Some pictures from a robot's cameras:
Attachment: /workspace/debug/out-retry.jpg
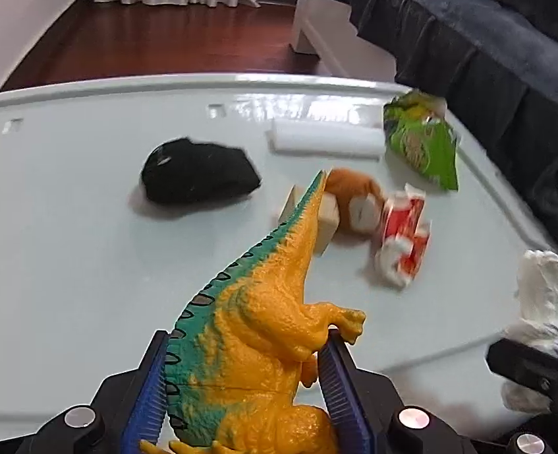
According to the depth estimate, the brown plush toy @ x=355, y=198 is 31 centimetres from the camera.
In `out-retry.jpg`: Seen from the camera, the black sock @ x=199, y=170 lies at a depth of 30 centimetres.
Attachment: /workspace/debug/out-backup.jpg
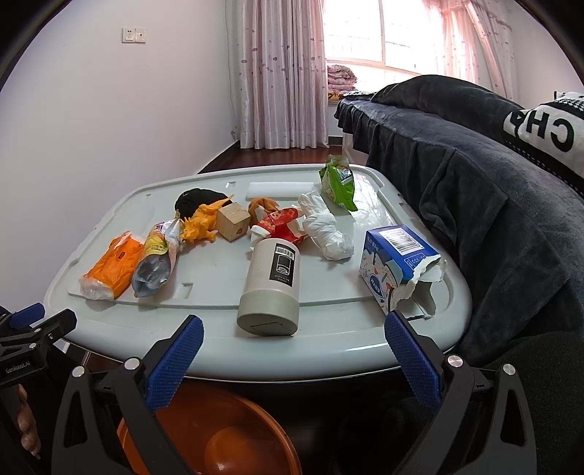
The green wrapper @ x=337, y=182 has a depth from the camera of 32 centimetres.
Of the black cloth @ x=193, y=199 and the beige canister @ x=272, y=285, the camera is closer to the beige canister.
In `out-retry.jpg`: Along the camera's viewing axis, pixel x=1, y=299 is 23 centimetres out.
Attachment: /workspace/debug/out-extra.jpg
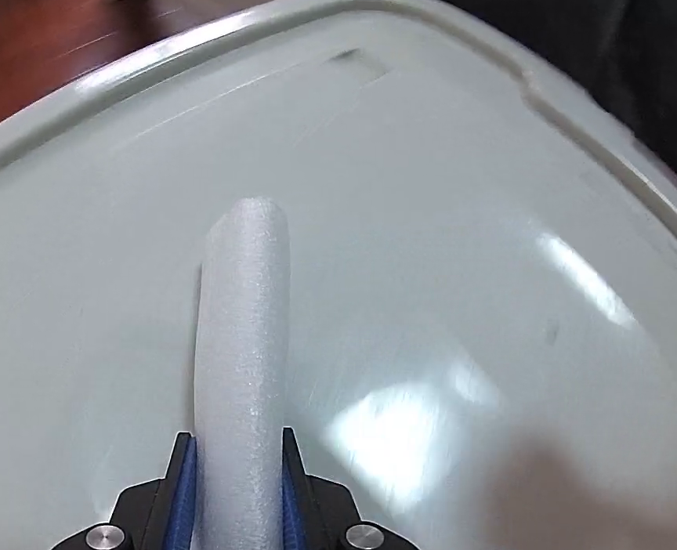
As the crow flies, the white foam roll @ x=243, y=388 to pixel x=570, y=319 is 12 centimetres.
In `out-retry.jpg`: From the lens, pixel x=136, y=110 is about 41 centimetres away.
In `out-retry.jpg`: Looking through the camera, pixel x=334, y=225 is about 30 centimetres away.
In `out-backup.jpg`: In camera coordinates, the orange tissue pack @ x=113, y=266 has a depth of 22 centimetres.
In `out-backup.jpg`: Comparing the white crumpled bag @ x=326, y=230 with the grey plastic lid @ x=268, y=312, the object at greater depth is the white crumpled bag.
